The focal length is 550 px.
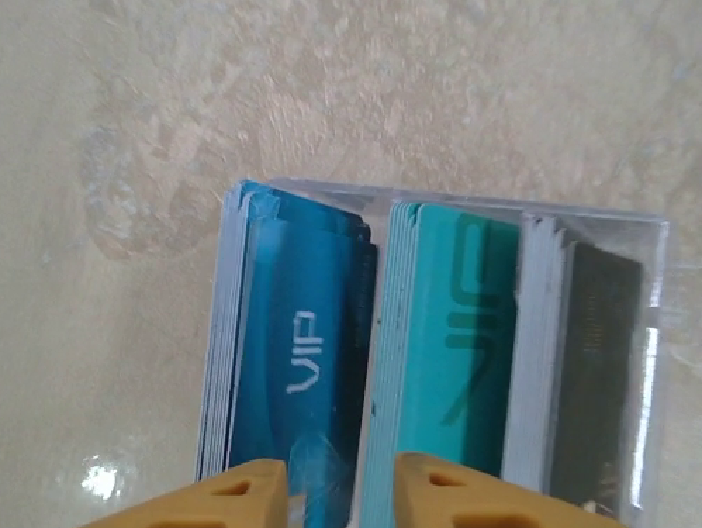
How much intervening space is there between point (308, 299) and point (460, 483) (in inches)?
2.66

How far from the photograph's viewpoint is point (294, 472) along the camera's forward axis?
13.5 centimetres

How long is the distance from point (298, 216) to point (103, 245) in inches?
5.02

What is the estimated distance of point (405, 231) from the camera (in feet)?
0.446

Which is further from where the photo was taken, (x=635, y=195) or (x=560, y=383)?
(x=635, y=195)

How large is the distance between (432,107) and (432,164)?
20 millimetres

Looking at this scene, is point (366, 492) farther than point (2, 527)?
No

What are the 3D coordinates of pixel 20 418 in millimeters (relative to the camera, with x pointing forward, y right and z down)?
(226, -141, 66)

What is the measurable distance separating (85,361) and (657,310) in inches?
8.44

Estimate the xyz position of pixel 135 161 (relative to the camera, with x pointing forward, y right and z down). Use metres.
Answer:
(0.223, -0.089, -0.042)

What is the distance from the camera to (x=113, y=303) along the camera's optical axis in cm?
22.0

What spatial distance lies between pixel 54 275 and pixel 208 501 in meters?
0.190

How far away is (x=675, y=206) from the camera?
181 mm

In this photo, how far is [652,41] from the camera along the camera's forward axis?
0.610ft

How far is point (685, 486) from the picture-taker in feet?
0.571

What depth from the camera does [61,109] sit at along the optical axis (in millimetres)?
232

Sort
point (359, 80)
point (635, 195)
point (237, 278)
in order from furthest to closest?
1. point (359, 80)
2. point (635, 195)
3. point (237, 278)

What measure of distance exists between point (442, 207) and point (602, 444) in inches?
2.88

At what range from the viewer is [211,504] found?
0.237 ft

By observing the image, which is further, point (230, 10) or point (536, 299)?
point (230, 10)

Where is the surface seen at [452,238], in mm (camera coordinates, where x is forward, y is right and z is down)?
(138, 25, -6)

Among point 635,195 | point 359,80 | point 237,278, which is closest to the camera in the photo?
point 237,278

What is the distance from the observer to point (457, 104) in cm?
19.7
